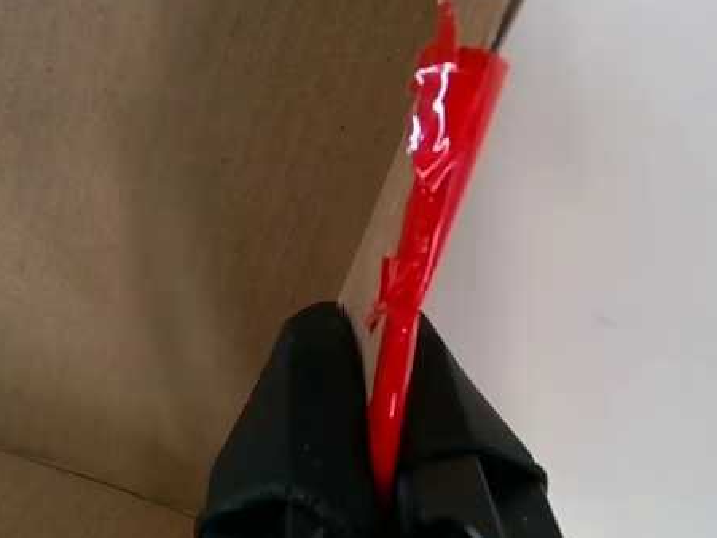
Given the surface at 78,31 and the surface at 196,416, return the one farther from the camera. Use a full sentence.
When the surface at 78,31 and the surface at 196,416 are compared by camera distance, the farther is the surface at 196,416.
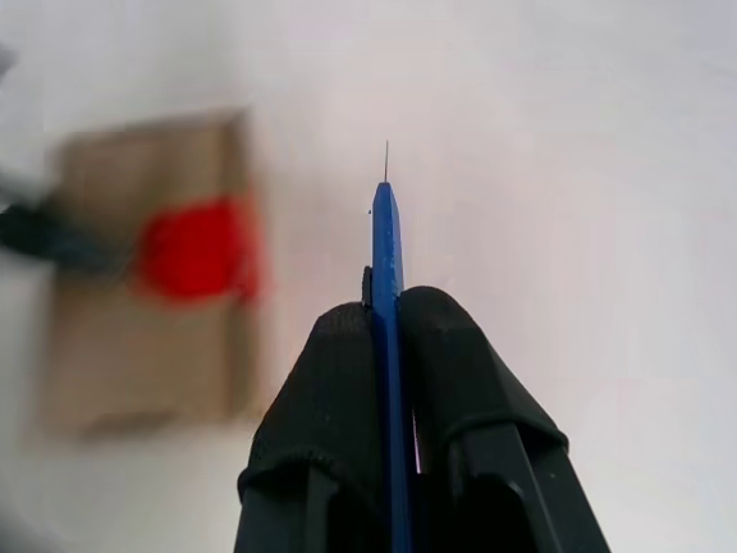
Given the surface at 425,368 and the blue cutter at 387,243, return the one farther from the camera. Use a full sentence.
When the surface at 425,368 and the blue cutter at 387,243 are compared by camera distance, the farther is the blue cutter at 387,243.
